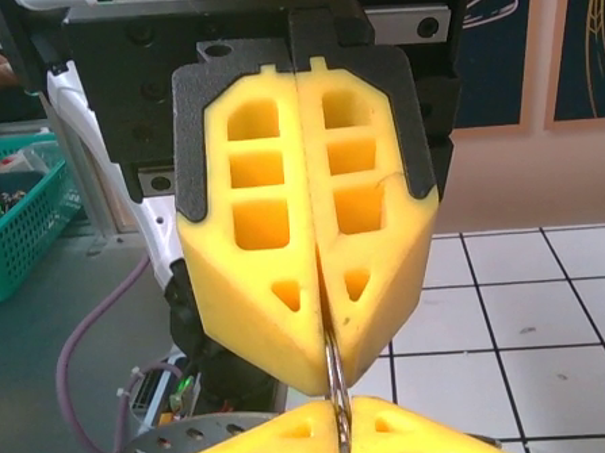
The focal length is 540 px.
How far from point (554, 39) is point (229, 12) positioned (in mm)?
607

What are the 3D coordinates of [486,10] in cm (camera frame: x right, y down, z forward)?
(21.3, -25.1, 60.8)

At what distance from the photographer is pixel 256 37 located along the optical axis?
0.429 feet

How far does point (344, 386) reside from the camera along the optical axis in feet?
0.29

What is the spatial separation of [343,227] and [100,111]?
0.07 m

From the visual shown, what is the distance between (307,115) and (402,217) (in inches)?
1.16

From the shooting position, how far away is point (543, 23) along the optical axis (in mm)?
610

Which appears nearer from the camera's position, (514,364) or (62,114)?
(62,114)

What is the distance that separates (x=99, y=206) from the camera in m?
0.76

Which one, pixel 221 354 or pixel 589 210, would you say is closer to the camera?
pixel 221 354

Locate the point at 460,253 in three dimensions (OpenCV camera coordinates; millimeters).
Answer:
(192, 33, 637)

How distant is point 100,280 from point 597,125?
2.174 ft

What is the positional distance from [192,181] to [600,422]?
44.1cm

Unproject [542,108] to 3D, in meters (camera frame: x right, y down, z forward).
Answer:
(0.303, -0.149, 0.659)

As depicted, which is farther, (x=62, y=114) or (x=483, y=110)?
(x=483, y=110)

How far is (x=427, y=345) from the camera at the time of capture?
0.52 metres

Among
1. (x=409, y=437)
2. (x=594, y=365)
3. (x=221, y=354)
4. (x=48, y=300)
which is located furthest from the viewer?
(x=48, y=300)

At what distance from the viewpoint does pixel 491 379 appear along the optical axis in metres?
0.47

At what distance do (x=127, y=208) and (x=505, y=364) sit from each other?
1.783ft

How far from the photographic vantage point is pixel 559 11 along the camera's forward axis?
602 mm

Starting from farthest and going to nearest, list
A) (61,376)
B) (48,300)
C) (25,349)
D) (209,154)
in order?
(48,300), (25,349), (61,376), (209,154)

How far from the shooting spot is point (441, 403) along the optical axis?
45.6cm

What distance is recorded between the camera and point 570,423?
0.42 meters
